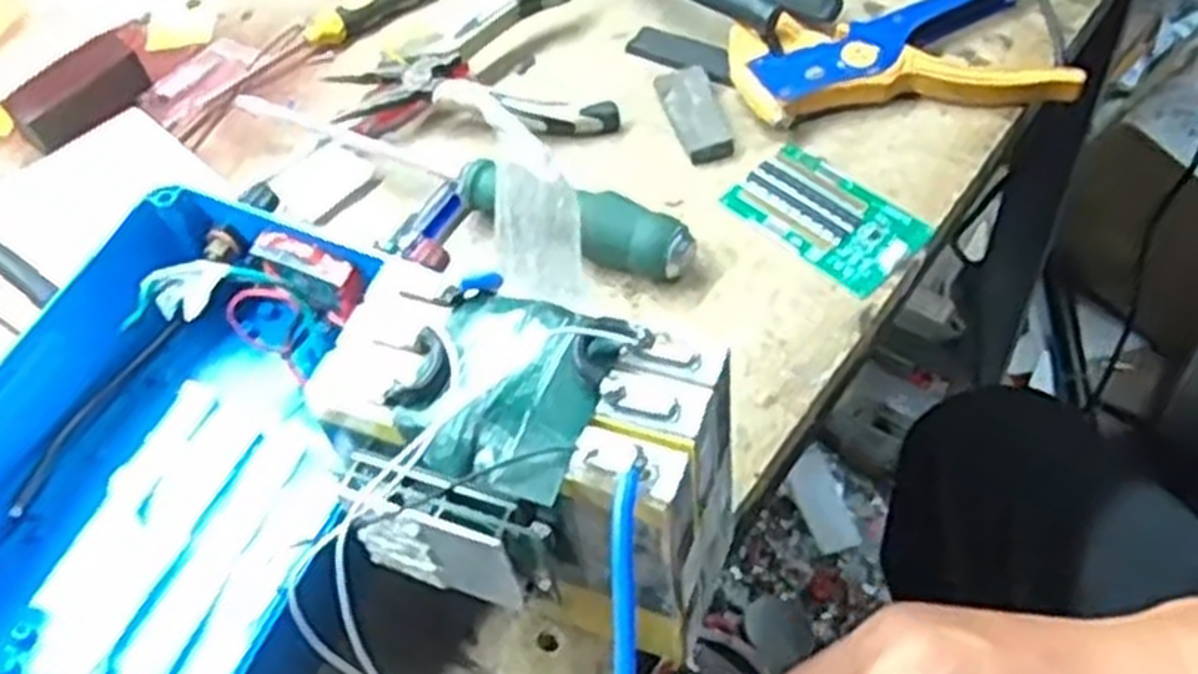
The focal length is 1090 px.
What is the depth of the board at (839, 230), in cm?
52.2
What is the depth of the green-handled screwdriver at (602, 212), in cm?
53.6
